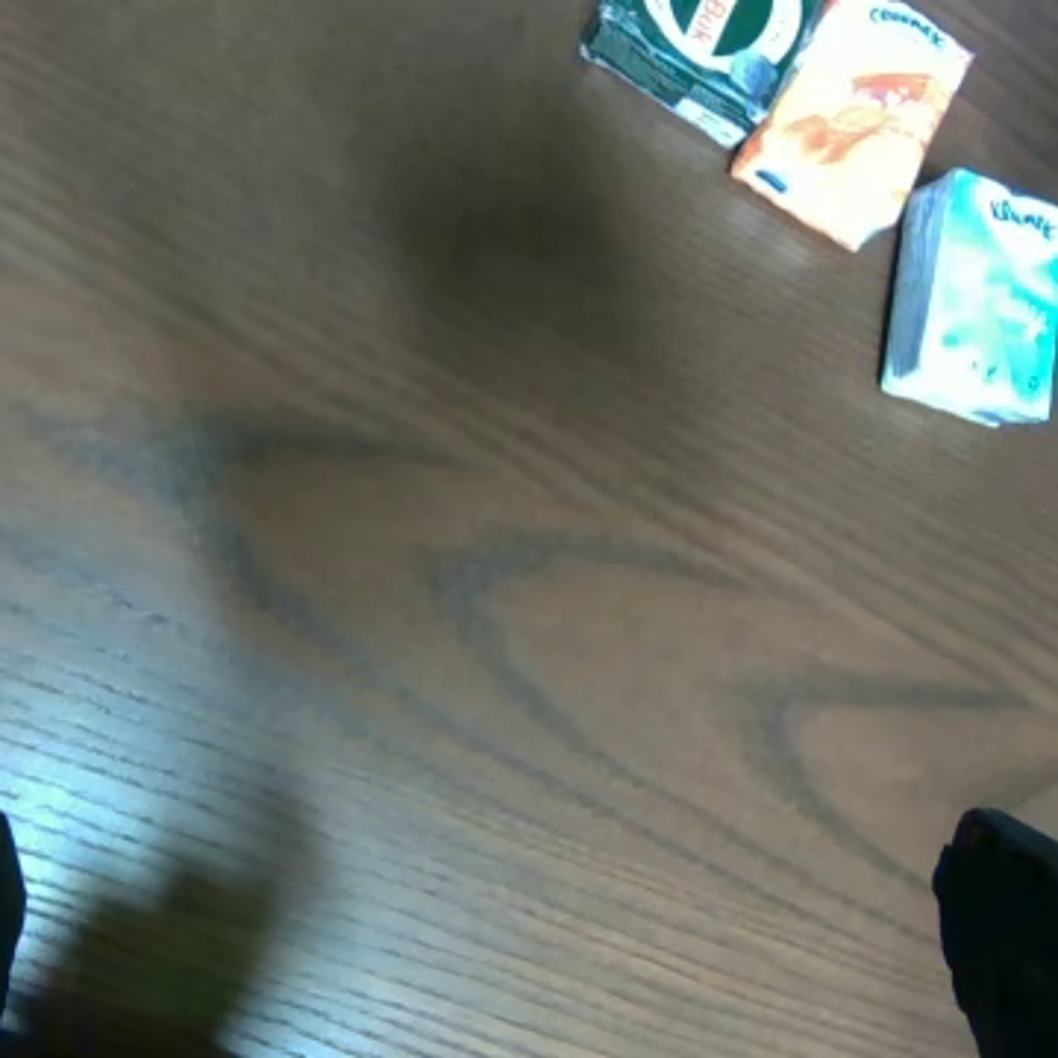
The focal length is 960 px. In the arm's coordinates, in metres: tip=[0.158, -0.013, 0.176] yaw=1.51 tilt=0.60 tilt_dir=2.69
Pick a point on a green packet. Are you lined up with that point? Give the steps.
Green packet: at (703, 54)
Where the gripper would land if it went straight down: (305, 705)
Offset right in the image ≈ 0.113 m
Offset up in the image ≈ 0.198 m
Image right, in the arm's axes = (cos(yaw), sin(yaw)) = (cos(1.51), sin(1.51)) = (0.061, 0.998)
Image up, in the arm's axes = (-sin(yaw), cos(yaw)) = (-0.998, 0.061)
Move = offset right × image right + offset up × image up = 0.113 × (0.061, 0.998) + 0.198 × (-0.998, 0.061) = (-0.191, 0.125) m
Target = tip + move = (0.158, -0.013) + (-0.191, 0.125) = (-0.033, 0.112) m
Distance to move = √((-0.191)² + 0.125²) = 0.228 m
Lined up (within 0.02 m)? 0.228 ≥ 0.02, so no
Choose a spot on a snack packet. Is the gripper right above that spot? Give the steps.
Snack packet: at (971, 357)
Where the gripper would land if it went straight down: (305, 705)
Offset right in the image ≈ 0.207 m
Offset up in the image ≈ 0.111 m
Image right, in the arm's axes = (cos(yaw), sin(yaw)) = (cos(1.51), sin(1.51)) = (0.061, 0.998)
Image up, in the arm's axes = (-sin(yaw), cos(yaw)) = (-0.998, 0.061)
Move = offset right × image right + offset up × image up = 0.207 × (0.061, 0.998) + 0.111 × (-0.998, 0.061) = (-0.098, 0.213) m
Target = tip + move = (0.158, -0.013) + (-0.098, 0.213) = (0.060, 0.200) m
Distance to move = √((-0.098)² + 0.213²) = 0.234 m
Lined up (within 0.02 m)? 0.234 ≥ 0.02, so no
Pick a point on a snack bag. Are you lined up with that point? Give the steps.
Snack bag: at (833, 151)
Where the gripper would land if it went straight down: (305, 705)
Offset right in the image ≈ 0.156 m
Offset up in the image ≈ 0.172 m
Image right, in the arm's axes = (cos(yaw), sin(yaw)) = (cos(1.51), sin(1.51)) = (0.061, 0.998)
Image up, in the arm's axes = (-sin(yaw), cos(yaw)) = (-0.998, 0.061)
Move = offset right × image right + offset up × image up = 0.156 × (0.061, 0.998) + 0.172 × (-0.998, 0.061) = (-0.162, 0.166) m
Target = tip + move = (0.158, -0.013) + (-0.162, 0.166) = (-0.004, 0.153) m
Distance to move = √((-0.162)² + 0.166²) = 0.232 m
Lined up (within 0.02 m)? 0.232 ≥ 0.02, so no
